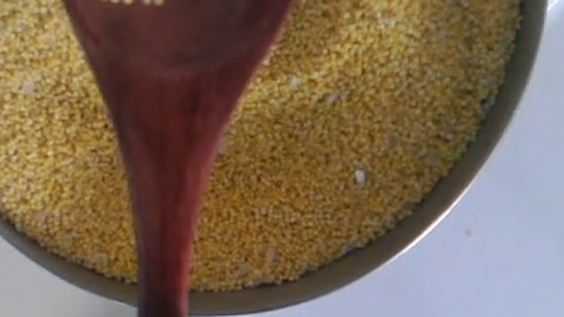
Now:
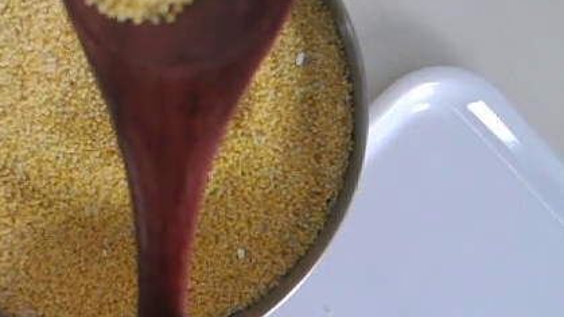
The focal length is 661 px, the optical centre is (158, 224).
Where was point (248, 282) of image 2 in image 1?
[369, 212]
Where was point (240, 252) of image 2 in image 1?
[359, 175]
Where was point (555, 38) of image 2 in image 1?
out of view
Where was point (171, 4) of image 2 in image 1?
moved
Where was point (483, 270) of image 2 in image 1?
out of view
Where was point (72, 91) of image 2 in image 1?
out of view
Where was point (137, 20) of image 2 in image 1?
moved
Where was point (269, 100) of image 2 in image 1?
out of view
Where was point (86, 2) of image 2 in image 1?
moved
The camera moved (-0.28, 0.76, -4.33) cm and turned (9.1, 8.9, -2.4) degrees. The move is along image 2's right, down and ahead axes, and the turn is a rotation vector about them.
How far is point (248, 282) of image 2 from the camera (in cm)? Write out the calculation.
Same point in image 1: (369, 212)
Lens distortion: small
Without the rotation = (369, 212) rotated by (-9.1, -8.9, 2.4) degrees = (260, 323)
Shift in y = 323 - 282 = 41 px
Pixels from centre = 323 - 224 = 99 px
Depth = (focal length * move down - pixels from centre * move ahead) / shift = (661 * 0.76 - 99 * (-4.33)) / 41 = (502.36 - (-428.67)) / 41 = 931.03 / 41 = 22.7 cm
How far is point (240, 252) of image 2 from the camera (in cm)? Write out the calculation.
Same point in image 1: (359, 175)
Lens distortion: small
Without the rotation = (359, 175) rotated by (-9.1, -8.9, 2.4) degrees = (251, 286)
Shift in y = 286 - 252 = 34 px
Pixels from centre = 286 - 224 = 62 px
Depth = (focal length * move down - pixels from centre * move ahead) / shift = (661 * 0.76 - 62 * (-4.33)) / 34 = (502.36 - (-268.46)) / 34 = 770.82 / 34 = 22.7 cm
